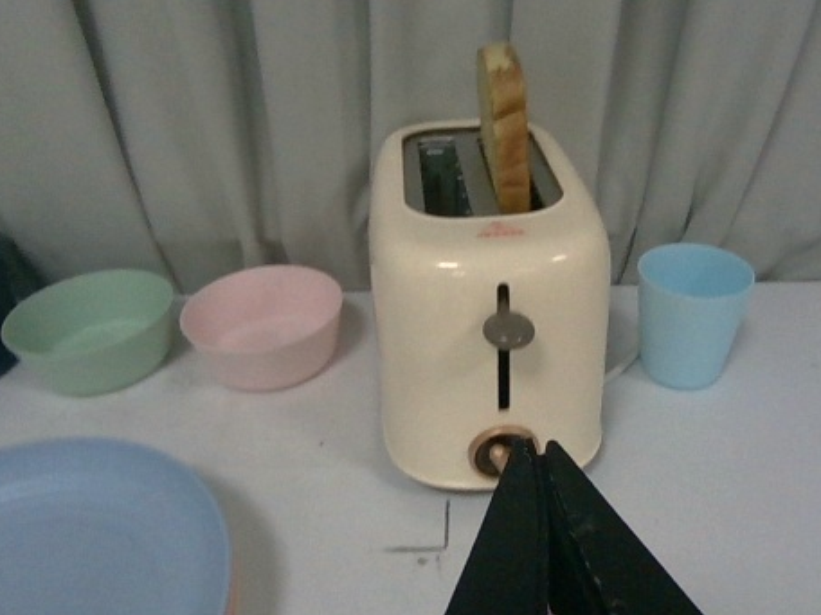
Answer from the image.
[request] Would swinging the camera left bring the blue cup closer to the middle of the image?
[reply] No.
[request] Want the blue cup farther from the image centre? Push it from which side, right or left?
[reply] Left.
